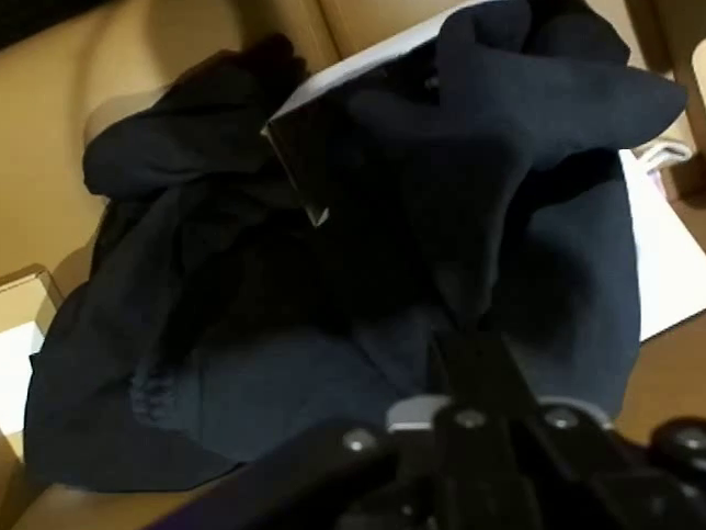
- How far back from the lens is pixel (x=103, y=275) (cm)? No need to be exact. Reply in plain English.
- The distance between the lens and pixel (x=103, y=275) is 86 cm.
- How far back from the lens is pixel (x=702, y=335) (cm)? No need to be exact. Reply in plain English.
- The distance between the lens and pixel (x=702, y=335) is 78 cm.
- How far back from the lens is pixel (x=180, y=201) (cm)? No need to be exact. Reply in plain English.
- The distance between the lens and pixel (x=180, y=201) is 84 cm.
- How far back from the lens is pixel (x=289, y=60) (cm)? No need to be exact. Reply in plain English.
- The distance between the lens and pixel (x=289, y=60) is 93 cm.
- How far back from the lens is pixel (x=618, y=488) (cm)? No need to be exact. Reply in plain English.
- The distance between the lens and pixel (x=618, y=488) is 10 cm.
- How far back from the lens is pixel (x=86, y=91) (cm)? No need to be exact. Reply in plain English.
- The distance between the lens and pixel (x=86, y=91) is 95 cm.
